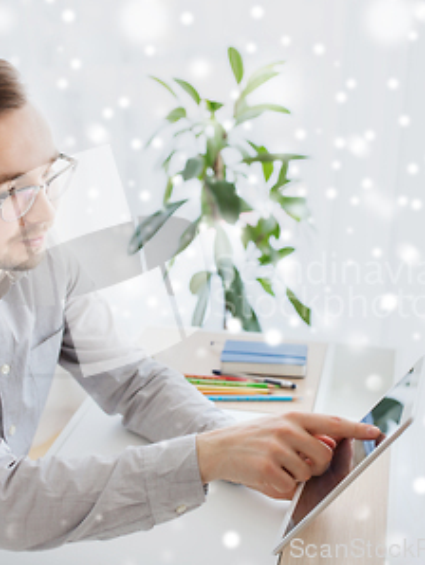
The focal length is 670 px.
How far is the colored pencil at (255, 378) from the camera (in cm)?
126.6
